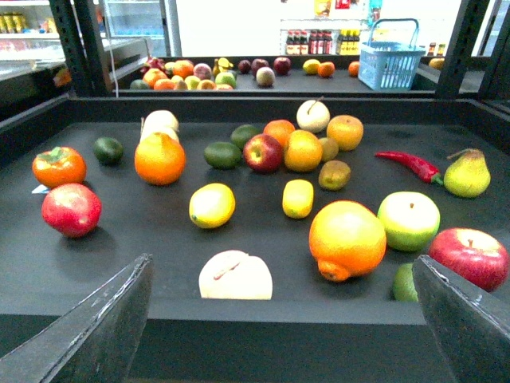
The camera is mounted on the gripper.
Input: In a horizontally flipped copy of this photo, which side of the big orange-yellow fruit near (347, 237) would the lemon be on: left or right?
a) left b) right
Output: b) right
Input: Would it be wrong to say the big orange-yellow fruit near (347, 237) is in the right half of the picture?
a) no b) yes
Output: a) no
